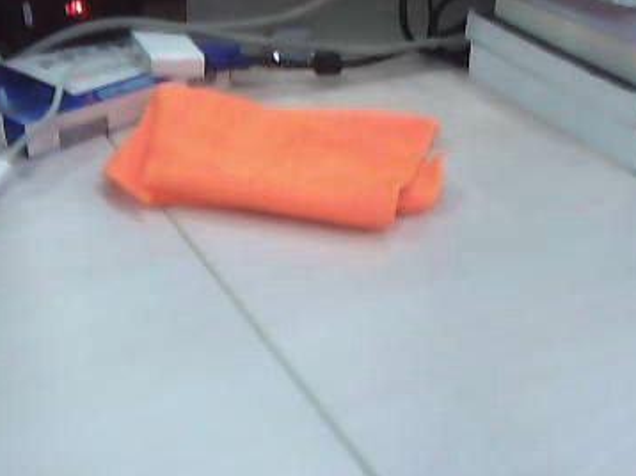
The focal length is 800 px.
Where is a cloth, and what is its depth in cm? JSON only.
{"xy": [206, 146], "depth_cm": 48.9}
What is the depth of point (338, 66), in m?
0.648
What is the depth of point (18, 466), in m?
0.302
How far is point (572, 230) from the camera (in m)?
0.493
